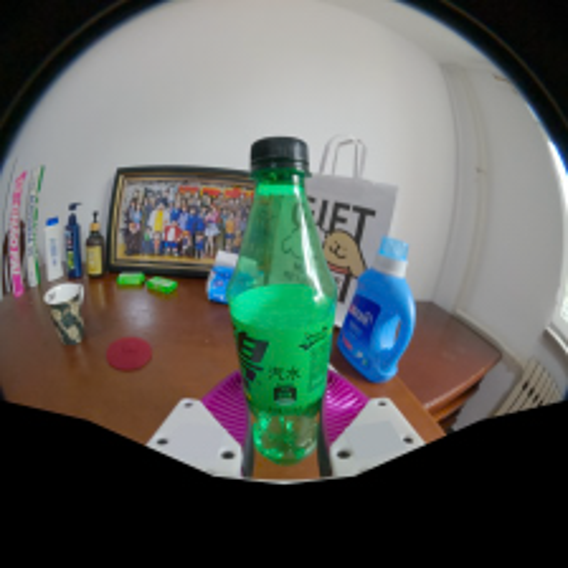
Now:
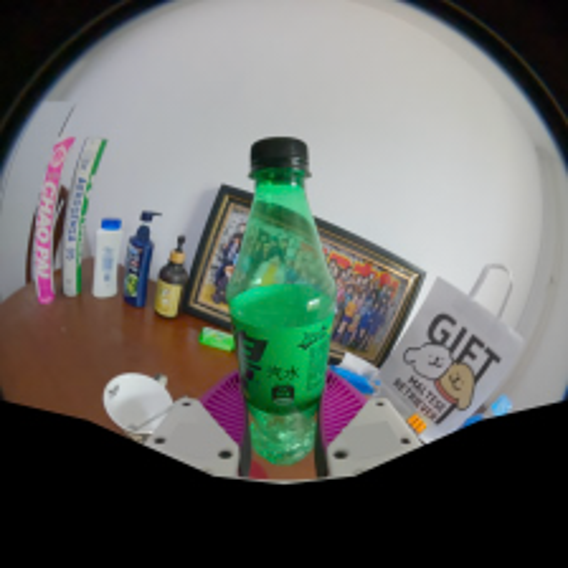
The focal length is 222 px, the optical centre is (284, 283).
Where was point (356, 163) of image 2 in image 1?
[213, 119]
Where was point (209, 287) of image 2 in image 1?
[121, 246]
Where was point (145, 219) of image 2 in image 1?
[72, 208]
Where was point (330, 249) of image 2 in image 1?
[201, 186]
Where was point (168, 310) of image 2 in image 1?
[95, 269]
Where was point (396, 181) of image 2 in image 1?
[250, 120]
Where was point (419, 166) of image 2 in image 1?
[272, 102]
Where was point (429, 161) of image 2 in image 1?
[282, 95]
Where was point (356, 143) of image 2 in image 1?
[211, 105]
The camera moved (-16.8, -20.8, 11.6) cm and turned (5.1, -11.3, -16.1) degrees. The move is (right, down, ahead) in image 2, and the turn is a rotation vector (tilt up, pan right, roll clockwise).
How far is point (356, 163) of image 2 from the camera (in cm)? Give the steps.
Same point in image 1: (213, 119)
Lens distortion: too large to triangulate
Depth by eye ≈ 53.4 cm
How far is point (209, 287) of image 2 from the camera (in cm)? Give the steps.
Same point in image 1: (121, 246)
Lens distortion: too large to triangulate
Depth by eye ≈ 56.7 cm
